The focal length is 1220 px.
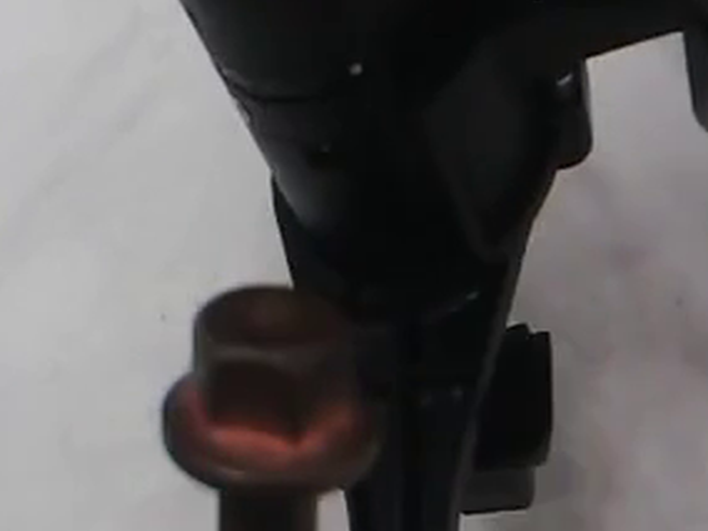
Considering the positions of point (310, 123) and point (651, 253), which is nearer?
point (310, 123)

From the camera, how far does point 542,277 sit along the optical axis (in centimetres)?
34.8

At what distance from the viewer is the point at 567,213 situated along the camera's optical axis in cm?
35.4

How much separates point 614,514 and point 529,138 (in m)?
0.134

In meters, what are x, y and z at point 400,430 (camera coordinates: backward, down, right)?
(-0.220, 0.030, 0.008)

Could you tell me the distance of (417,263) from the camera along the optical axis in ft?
0.705

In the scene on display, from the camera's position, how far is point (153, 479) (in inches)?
13.28

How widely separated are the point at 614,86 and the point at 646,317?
0.235 ft

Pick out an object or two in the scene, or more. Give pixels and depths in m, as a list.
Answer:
- bolt (267, 430): 0.096 m

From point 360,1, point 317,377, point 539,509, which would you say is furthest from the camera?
point 539,509

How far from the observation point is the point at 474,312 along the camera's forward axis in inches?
8.55

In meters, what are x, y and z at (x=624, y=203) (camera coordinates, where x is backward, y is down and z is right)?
(-0.353, -0.017, 0.076)

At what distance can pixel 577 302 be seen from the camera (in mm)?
344

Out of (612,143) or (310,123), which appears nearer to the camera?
(310,123)

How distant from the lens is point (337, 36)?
188 millimetres

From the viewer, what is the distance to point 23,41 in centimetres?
39.7

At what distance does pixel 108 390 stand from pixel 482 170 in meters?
0.174

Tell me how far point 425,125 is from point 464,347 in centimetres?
4.2
